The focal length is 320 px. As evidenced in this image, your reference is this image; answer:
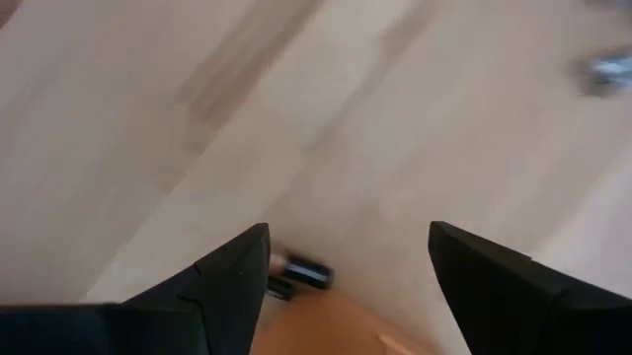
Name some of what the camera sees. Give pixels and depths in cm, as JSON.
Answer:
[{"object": "dark battery", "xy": [302, 270], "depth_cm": 18.6}]

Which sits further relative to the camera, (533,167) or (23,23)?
(533,167)

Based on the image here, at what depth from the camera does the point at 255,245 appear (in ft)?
0.287

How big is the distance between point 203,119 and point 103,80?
0.047 meters

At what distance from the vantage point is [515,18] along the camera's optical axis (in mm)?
187

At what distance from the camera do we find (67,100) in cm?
14.3

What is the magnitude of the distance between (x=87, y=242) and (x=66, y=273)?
0.79 inches

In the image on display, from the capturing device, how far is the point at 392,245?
205 mm

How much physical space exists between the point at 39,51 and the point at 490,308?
192 millimetres

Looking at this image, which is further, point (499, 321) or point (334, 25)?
point (334, 25)

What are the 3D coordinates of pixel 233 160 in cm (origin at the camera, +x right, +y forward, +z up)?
(-4.4, 16.8, 1.0)

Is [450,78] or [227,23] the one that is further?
[450,78]

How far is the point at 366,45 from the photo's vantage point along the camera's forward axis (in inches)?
6.69

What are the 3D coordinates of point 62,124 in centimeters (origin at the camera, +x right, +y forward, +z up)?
(-11.8, 14.5, 2.5)

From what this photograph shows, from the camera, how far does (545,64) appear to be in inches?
7.84

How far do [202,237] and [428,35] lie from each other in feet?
0.550

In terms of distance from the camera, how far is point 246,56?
0.157 metres

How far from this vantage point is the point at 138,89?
5.87 inches
